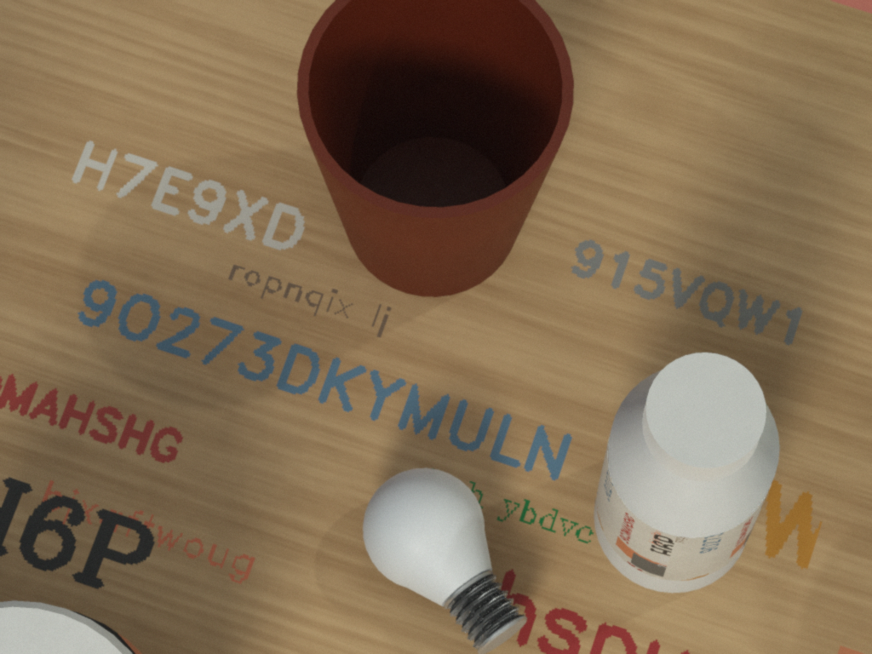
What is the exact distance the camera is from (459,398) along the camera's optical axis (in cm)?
91.7

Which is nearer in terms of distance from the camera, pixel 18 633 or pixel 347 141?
pixel 18 633

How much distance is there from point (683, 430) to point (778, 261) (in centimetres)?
13.9

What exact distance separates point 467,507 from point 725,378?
101 millimetres

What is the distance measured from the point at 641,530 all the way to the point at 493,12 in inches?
5.65

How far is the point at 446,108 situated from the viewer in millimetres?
920

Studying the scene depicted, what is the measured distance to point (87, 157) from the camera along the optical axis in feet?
3.08

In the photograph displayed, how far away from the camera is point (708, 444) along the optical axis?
803 millimetres

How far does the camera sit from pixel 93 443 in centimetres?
91.2

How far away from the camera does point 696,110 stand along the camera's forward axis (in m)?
0.94

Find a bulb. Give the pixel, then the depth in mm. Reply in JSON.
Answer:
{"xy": [440, 551], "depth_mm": 873}

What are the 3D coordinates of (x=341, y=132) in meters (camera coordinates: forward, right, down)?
(0.895, -0.026, -0.054)

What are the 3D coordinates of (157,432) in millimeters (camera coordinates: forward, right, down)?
(913, -79, 30)

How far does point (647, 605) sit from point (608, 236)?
109 millimetres

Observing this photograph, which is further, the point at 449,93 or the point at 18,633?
the point at 449,93

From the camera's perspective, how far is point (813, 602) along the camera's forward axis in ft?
2.95

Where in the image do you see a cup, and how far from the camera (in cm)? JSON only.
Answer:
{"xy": [434, 130], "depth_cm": 93.3}

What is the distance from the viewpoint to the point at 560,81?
0.84 meters
